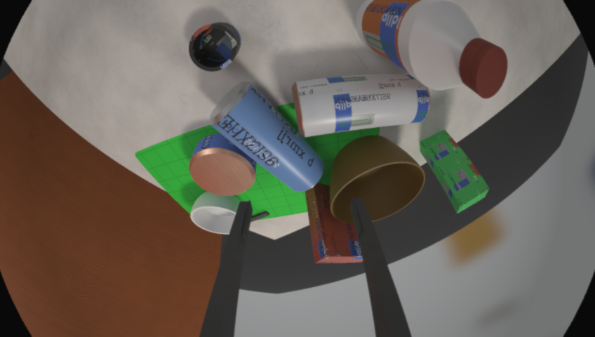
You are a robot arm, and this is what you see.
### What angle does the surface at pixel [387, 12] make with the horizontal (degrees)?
90

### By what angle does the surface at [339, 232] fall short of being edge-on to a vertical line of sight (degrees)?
0

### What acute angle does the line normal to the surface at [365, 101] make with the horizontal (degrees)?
60

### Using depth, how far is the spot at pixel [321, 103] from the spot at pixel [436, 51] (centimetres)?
9.7

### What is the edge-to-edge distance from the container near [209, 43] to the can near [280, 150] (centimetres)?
2.2

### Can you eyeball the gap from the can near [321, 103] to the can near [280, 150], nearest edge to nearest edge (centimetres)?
0.4

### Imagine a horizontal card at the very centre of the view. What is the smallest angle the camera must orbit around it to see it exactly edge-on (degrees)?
43

